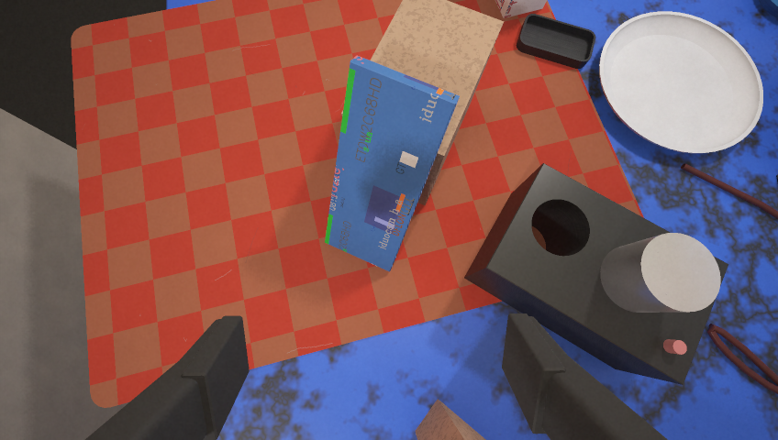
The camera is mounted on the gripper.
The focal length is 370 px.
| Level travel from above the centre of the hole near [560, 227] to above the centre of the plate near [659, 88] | 20.7 centimetres |
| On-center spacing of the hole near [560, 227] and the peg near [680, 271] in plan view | 5.2 centimetres |
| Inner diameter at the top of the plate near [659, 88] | 13.4 centimetres |
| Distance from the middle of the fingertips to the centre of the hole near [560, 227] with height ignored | 13.0 centimetres |
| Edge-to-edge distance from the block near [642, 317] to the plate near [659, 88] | 9.6 centimetres |
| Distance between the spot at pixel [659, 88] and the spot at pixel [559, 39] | 9.8 centimetres |
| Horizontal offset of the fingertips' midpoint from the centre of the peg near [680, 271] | 15.8 centimetres |
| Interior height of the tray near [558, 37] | 0.8 centimetres |
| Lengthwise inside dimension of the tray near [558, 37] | 6.1 centimetres |
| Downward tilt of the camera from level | 75 deg |
